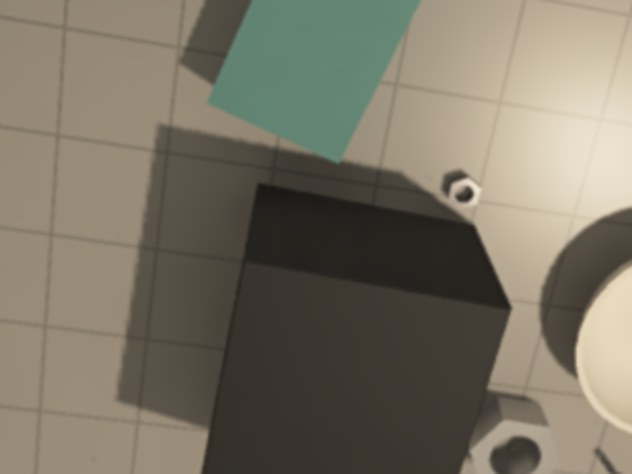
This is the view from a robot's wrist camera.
what depth is the bolt at (612,470) at
Measure in m. Just the number.
0.44
Tell me which of the nut at (468,198) and the box at (346,386) is more distant from the lens.
nut
What's the depth to the spot at pixel (316,303) (m)? Just the number.
0.32
Quick one: the spot at pixel (29,409) or the spot at pixel (501,310), which is farther out from the camera?
spot at pixel (29,409)
Along the viewing direction, how far away is the spot at pixel (186,34) (m)? Just the number.
0.36
what depth is the spot at pixel (278,97) at
Measure in m. Just the number.
0.34
Let me check the distance from the box at (346,386) to the nut at (468,198). Measure in m. Just the number.
0.11
